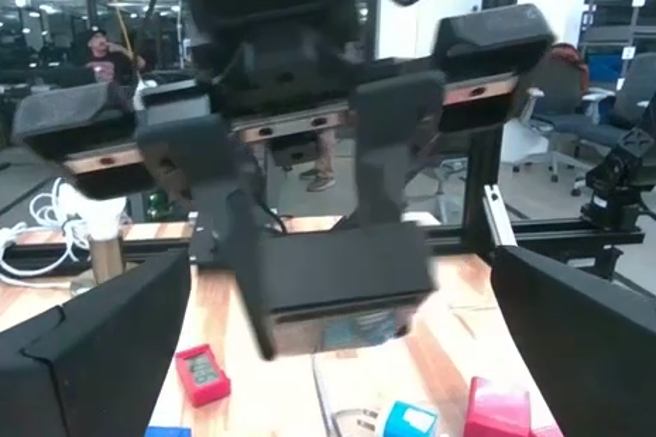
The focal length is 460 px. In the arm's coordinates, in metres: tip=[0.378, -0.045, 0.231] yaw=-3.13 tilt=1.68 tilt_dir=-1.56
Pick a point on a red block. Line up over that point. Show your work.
Red block: pixel (498, 410)
Going straight down, the gripper lands at: (347, 329)
Gap right in the image ≈ 0.137 m
Gap up in the image ≈ 0.198 m, after correcting for the viewing angle (in raw pixels, the point is below the landing spot)
Image right, in the arm's axes = (cos(yaw), sin(yaw)) = (cos(-3.13), sin(-3.13)) = (-1.000, -0.012)
Image up, in the arm's axes = (-sin(yaw), cos(yaw)) = (0.012, -1.000)
Move = gap right × image right + gap up × image up = 0.137 × (-1.000, -0.012) + 0.198 × (0.012, -1.000) = (-0.135, -0.200) m
Target = tip + move = (0.378, -0.045) + (-0.135, -0.200) = (0.243, -0.245) m
Length of the move = √((-0.135)² + (-0.200)²) = 0.241 m
Lined up already (within 0.02 m)? 0.241 ≥ 0.02, so no
